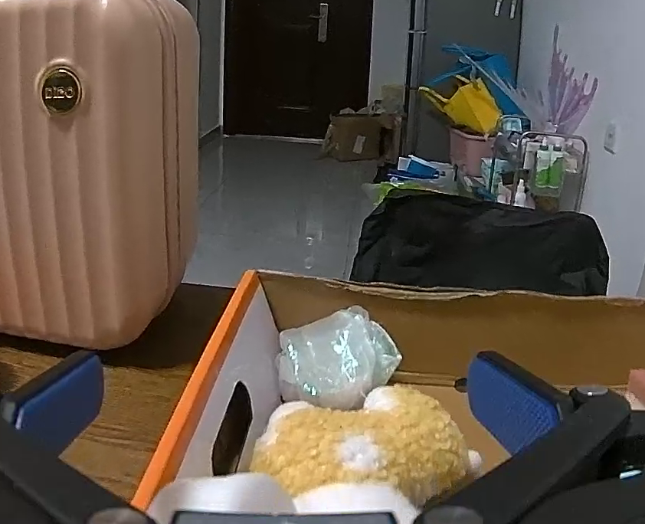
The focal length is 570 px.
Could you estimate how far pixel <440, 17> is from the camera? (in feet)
8.5 feet
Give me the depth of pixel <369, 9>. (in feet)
13.9 feet
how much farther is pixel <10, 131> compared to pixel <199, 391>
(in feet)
0.2 feet
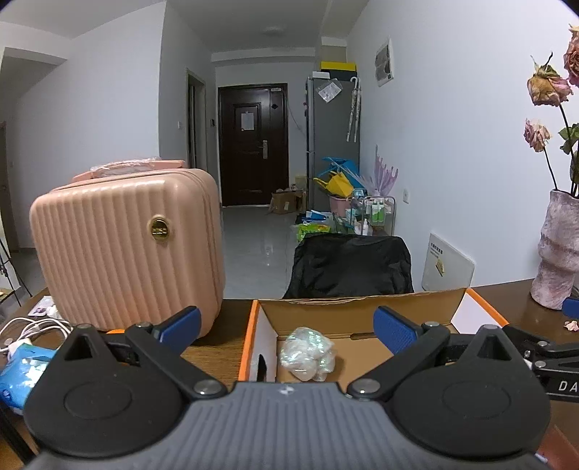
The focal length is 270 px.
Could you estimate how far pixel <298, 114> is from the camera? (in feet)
13.8 feet
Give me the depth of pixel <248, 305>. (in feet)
1.5 feet
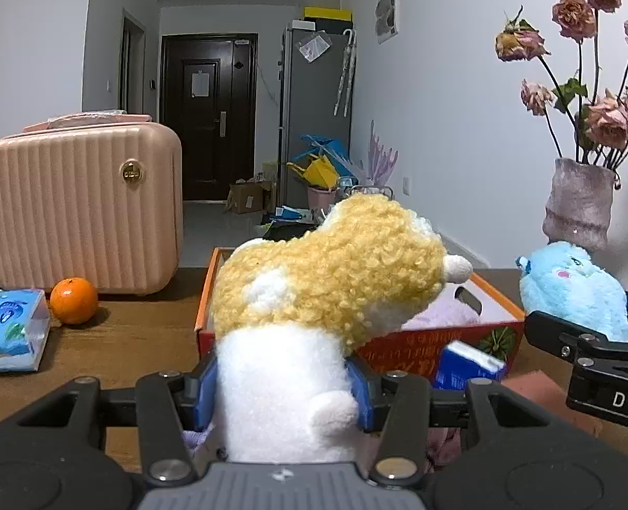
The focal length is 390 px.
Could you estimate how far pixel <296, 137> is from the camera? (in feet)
9.7 feet
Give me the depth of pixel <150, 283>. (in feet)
1.6 feet
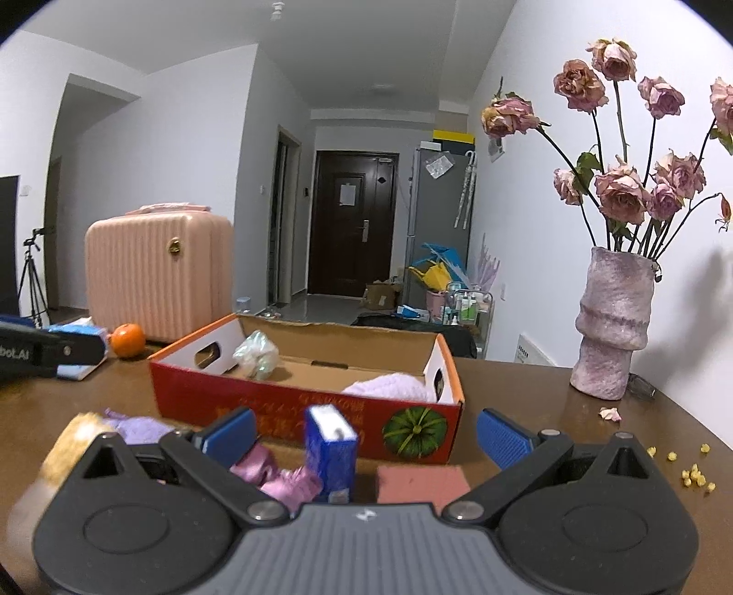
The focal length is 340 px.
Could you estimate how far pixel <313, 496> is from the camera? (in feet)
0.7 feet
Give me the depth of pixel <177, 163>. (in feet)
8.1 feet
